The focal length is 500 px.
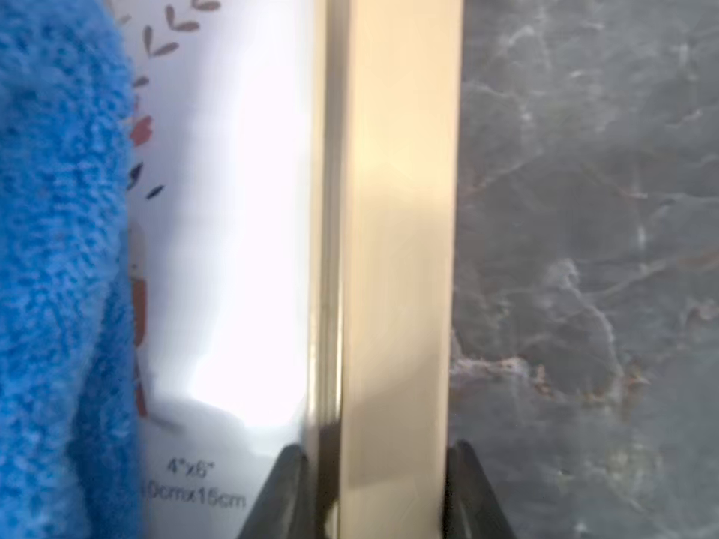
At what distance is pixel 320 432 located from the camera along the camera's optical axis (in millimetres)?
101

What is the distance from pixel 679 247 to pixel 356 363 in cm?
6.2

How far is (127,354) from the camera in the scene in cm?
10.7

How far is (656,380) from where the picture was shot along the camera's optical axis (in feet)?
0.317

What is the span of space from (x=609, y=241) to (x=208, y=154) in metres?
0.079

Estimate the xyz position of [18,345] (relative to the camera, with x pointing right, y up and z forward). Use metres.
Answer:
(-0.052, -0.010, 0.080)

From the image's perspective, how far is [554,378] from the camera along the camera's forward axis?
3.92 inches

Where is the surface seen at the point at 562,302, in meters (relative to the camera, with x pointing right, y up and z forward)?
(0.038, -0.005, 0.097)

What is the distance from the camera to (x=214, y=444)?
0.114m

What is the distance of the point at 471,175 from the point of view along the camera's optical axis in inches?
3.72

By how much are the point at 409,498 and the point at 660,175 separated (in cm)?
6.8

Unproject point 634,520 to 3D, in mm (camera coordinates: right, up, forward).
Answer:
(52, -43, 102)

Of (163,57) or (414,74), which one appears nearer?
(414,74)

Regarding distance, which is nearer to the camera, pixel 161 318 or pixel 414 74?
pixel 414 74

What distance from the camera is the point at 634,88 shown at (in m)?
0.087

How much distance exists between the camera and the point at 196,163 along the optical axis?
0.101 m

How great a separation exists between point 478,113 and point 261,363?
2.53 inches

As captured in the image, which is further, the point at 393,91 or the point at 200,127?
the point at 200,127

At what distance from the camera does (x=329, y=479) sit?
3.71 inches

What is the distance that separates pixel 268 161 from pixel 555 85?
0.056 meters

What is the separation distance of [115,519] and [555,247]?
102 millimetres
